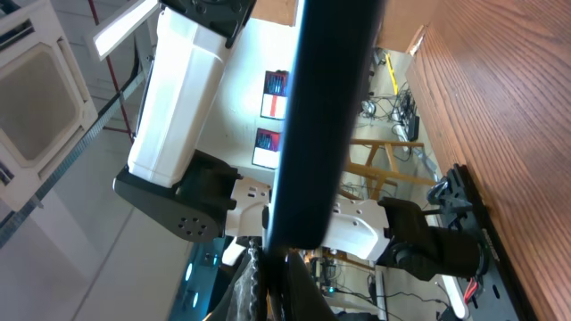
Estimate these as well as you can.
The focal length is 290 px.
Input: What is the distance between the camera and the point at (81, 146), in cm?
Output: 273.8 centimeters.
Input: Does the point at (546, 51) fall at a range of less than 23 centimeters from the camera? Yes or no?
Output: No.
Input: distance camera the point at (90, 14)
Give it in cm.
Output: Looks like 295.3 centimeters.
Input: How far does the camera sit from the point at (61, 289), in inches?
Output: The camera is 118.3 inches from the point at (61, 289).
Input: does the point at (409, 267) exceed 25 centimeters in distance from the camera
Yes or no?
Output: Yes.
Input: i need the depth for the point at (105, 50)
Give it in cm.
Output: It's 240.4 centimeters away.
